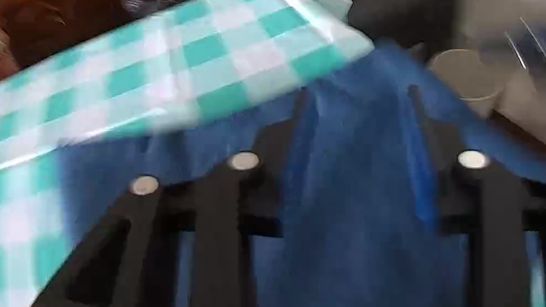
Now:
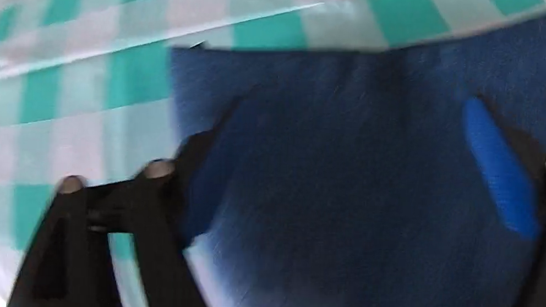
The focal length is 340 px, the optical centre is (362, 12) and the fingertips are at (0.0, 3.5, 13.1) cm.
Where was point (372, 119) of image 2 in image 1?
[163, 173]
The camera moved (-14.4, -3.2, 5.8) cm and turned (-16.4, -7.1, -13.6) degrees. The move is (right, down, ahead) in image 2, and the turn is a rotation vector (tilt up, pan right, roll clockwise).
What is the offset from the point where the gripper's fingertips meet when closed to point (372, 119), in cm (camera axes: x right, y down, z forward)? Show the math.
In image 1: (163, 173)
Lens distortion: too large to triangulate
Depth: about 18.5 cm
Right of the camera: about 0.6 cm
Down from the camera: about 6.0 cm
From the fingertips = (right, down, depth) - fingertips = (0.6, 6.0, 18.5) - (0.0, 3.5, 13.1) = (0.6, 2.5, 5.4) cm
Would closing now pinch that exact spot? no
